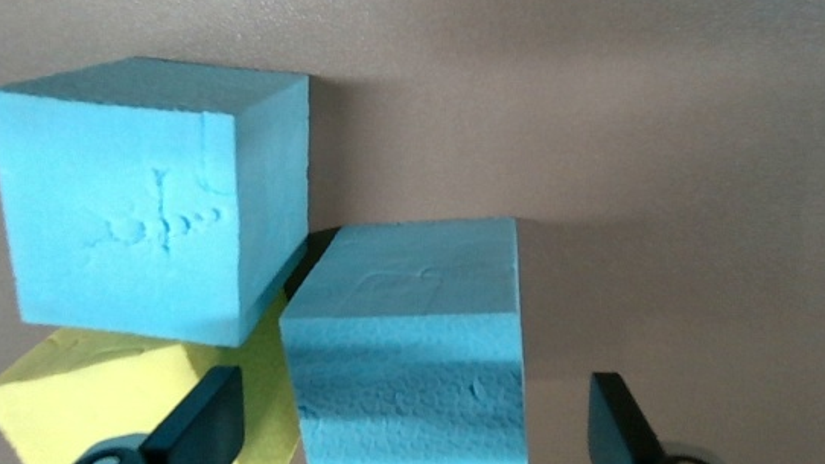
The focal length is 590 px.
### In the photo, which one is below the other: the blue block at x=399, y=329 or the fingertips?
In the photo, the fingertips are below the blue block at x=399, y=329.

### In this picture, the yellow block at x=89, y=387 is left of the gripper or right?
Left!

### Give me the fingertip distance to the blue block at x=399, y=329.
Estimated at 1.3 inches.

